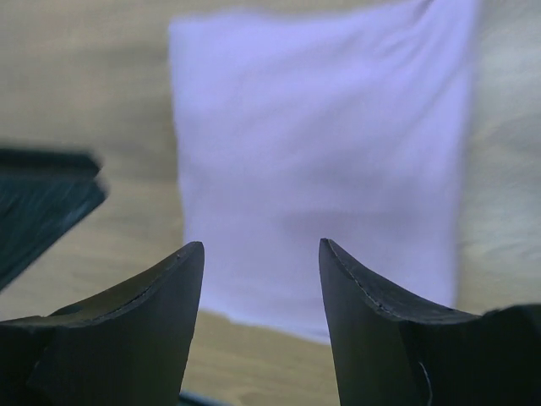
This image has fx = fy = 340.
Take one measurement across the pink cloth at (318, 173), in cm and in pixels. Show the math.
Real size ≈ 19.7 cm
Edges: (179, 181), (462, 166)
Apparent size = sqrt((462 - 179)^2 + (181 - 166)^2) = 283 px
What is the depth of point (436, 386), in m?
0.051
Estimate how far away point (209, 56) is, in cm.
22.7
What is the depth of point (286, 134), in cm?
22.2
